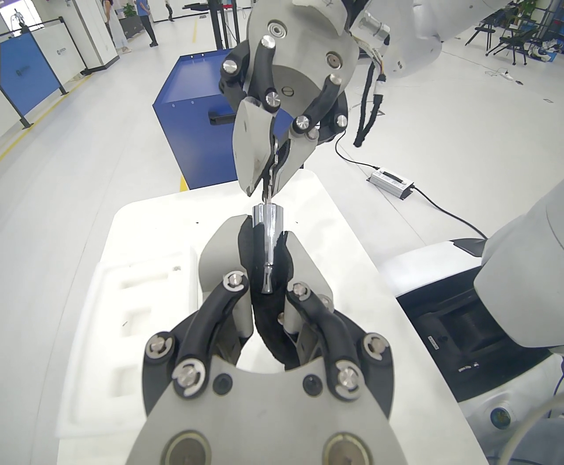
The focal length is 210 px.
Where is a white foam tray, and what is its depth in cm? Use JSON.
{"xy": [132, 302], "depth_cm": 38.5}
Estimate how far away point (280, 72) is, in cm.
12.3
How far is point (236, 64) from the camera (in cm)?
11.8
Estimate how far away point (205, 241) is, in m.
0.507
